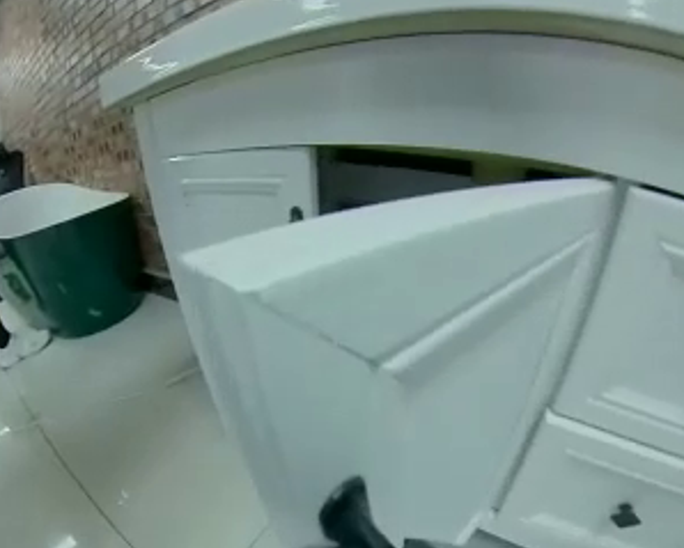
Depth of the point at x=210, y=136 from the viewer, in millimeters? The depth is 446 mm.
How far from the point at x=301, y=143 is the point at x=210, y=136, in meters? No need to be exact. Estimated: 0.15 m.
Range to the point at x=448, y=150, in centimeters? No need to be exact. Looks like 28 cm.
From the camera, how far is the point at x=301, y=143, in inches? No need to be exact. Somewhere near 15 in.
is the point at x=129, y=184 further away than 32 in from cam Yep.
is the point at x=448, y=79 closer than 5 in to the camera Nope.
